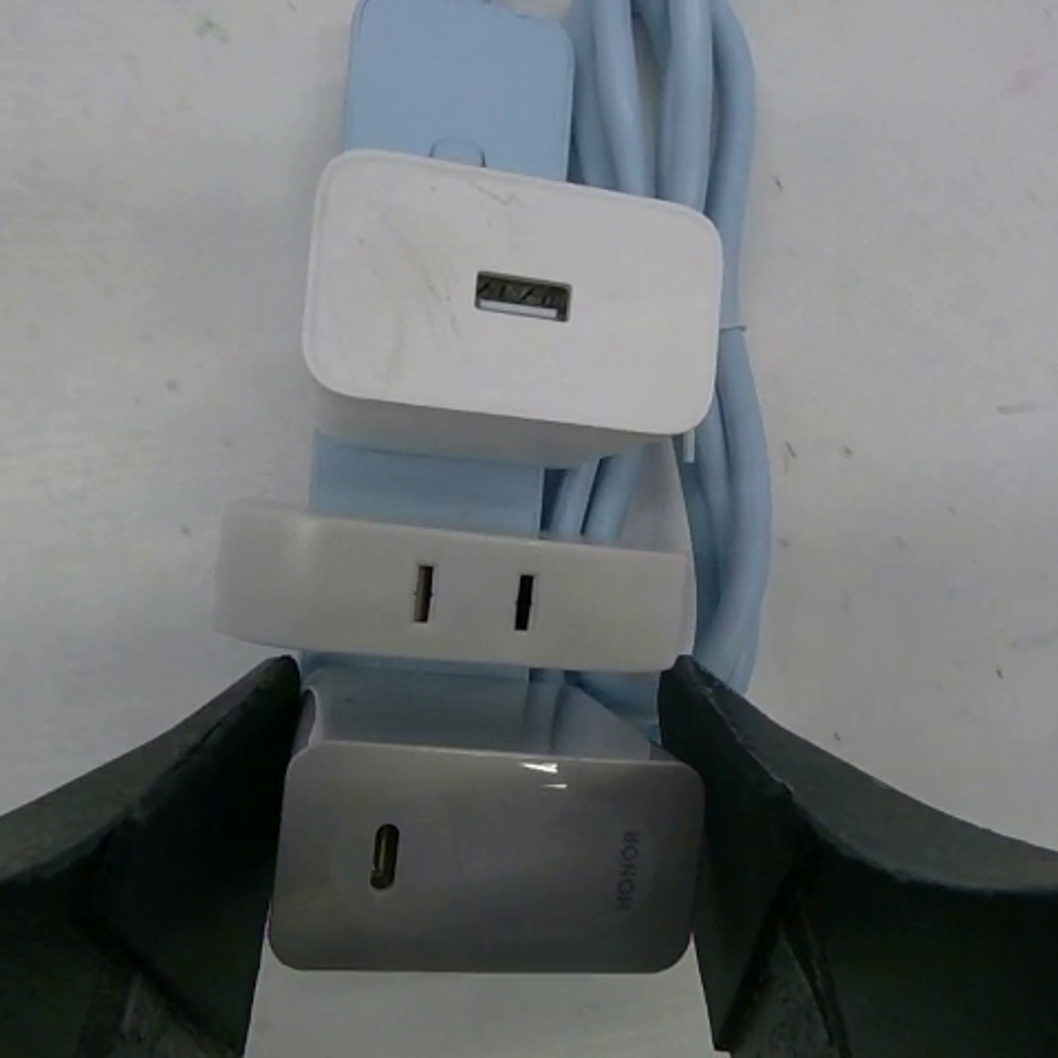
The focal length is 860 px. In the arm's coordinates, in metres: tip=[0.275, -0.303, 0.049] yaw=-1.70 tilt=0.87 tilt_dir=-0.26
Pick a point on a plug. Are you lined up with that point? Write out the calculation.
Plug: at (479, 825)
Where the gripper would land if lowered straight down: (487, 678)
Error right in the image ≈ -0.006 m
Error up in the image ≈ -0.012 m
Image right, in the arm's axes = (cos(yaw), sin(yaw)) = (cos(-1.70), sin(-1.70)) = (-0.129, -0.992)
Image up, in the arm's axes = (-sin(yaw), cos(yaw)) = (0.992, -0.129)
Move = error right * image right + error up * image up = -0.006 * (-0.129, -0.992) + (-0.012) * (0.992, -0.129) = (-0.011, 0.007) m
Goal = tip + move = (0.275, -0.303) + (-0.011, 0.007) = (0.264, -0.296) m
Distance to move = sqrt((-0.011)^2 + 0.007^2) = 0.013 m
Lined up (within 0.02 m)? 0.013 < 0.02, so yes
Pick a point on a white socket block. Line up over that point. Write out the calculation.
White socket block: at (499, 314)
Where the gripper would land if lowered straight down: (487, 678)
Error right in the image ≈ -0.003 m
Error up in the image ≈ 0.052 m
Image right, in the arm's axes = (cos(yaw), sin(yaw)) = (cos(-1.70), sin(-1.70)) = (-0.129, -0.992)
Image up, in the arm's axes = (-sin(yaw), cos(yaw)) = (0.992, -0.129)
Move = error right * image right + error up * image up = -0.003 * (-0.129, -0.992) + 0.052 * (0.992, -0.129) = (0.052, -0.004) m
Goal = tip + move = (0.275, -0.303) + (0.052, -0.004) = (0.327, -0.307) m
Distance to move = sqrt(0.052^2 + (-0.004)^2) = 0.052 m
Lined up already (within 0.02 m)? 0.052 >= 0.02, so no
